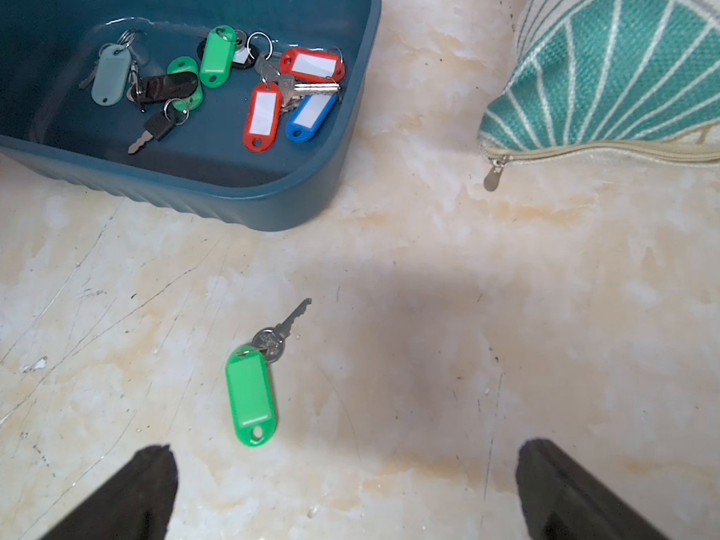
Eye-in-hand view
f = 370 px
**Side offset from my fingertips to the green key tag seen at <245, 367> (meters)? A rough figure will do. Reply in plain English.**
It comes to 0.06 meters left.

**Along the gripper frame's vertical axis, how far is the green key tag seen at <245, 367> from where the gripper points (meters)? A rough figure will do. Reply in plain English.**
You'd move 0.05 meters down.

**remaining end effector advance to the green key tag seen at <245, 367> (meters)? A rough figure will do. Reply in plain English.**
That'd be 0.10 meters.

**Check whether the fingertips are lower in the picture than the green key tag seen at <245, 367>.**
Yes.

